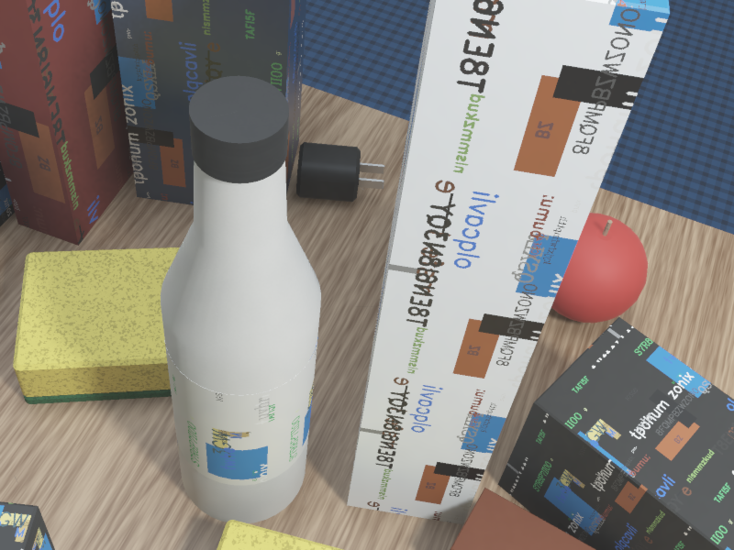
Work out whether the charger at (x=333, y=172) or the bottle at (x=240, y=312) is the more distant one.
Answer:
charger
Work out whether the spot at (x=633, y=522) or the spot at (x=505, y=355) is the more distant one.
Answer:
spot at (x=633, y=522)
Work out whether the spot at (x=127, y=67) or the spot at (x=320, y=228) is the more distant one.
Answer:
spot at (x=320, y=228)
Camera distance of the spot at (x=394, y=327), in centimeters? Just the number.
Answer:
34.9
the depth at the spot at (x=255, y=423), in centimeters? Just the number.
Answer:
38.4
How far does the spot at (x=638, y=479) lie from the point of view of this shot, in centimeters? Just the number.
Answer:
39.9
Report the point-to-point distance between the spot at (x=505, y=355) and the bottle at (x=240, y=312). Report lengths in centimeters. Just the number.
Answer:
9.7
